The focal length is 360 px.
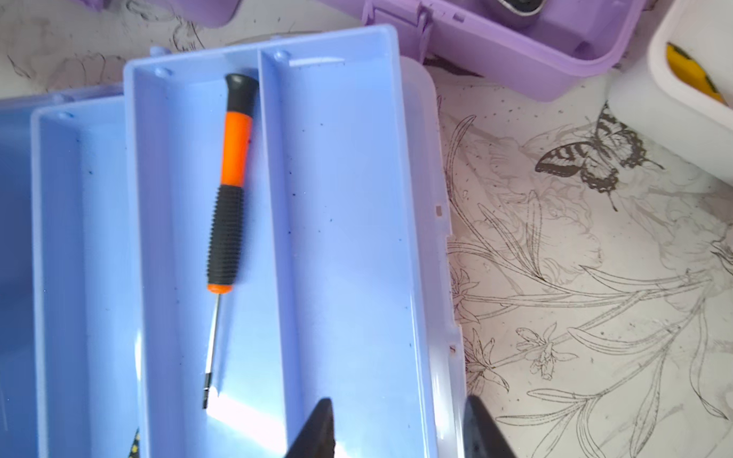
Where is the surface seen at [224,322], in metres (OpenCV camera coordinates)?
(-0.068, 0.042, 0.183)

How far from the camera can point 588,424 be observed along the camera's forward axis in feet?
0.834

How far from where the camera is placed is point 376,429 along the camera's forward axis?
0.552 feet

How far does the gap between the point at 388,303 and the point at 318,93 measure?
0.328ft

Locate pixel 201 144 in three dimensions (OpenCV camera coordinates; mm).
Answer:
(-81, -40, 187)

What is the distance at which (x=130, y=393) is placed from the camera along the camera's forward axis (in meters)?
0.218

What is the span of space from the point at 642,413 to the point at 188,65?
1.158 feet

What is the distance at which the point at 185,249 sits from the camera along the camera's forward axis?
0.187 m

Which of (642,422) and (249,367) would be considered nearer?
(249,367)

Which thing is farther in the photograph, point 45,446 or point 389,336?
point 45,446

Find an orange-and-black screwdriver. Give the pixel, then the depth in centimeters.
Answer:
[229, 179], 17.3 centimeters

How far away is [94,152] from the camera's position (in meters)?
0.226

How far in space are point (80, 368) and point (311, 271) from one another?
15.1 cm

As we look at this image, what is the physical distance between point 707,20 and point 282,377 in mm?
368

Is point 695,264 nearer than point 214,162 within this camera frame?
No

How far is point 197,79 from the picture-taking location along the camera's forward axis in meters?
0.185

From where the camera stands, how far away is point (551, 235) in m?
0.261

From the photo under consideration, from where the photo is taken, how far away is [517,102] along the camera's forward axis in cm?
26.7
